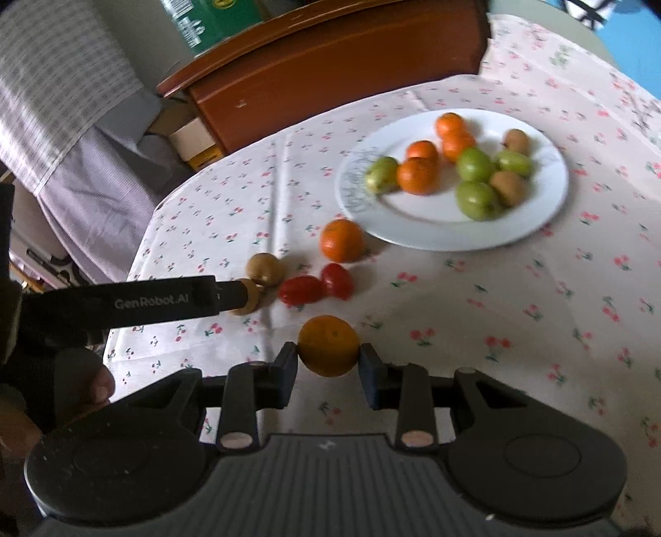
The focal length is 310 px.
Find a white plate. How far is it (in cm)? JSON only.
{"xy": [423, 222], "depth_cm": 21.2}
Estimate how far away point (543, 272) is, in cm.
15.8
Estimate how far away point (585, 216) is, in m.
0.163
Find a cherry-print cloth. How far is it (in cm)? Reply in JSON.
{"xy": [556, 314], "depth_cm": 14.0}
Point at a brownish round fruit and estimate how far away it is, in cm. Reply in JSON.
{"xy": [510, 187], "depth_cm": 17.8}
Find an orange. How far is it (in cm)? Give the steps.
Position in the image: (329, 343)
Edges: (297, 345), (359, 345)
Span in the image = 359 - 297 = 62 px
True span: about 2.7 cm
Depth = focal length * true span / span in the image = 310 * 2.7 / 62 = 13.5 cm
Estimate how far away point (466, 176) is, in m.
0.209
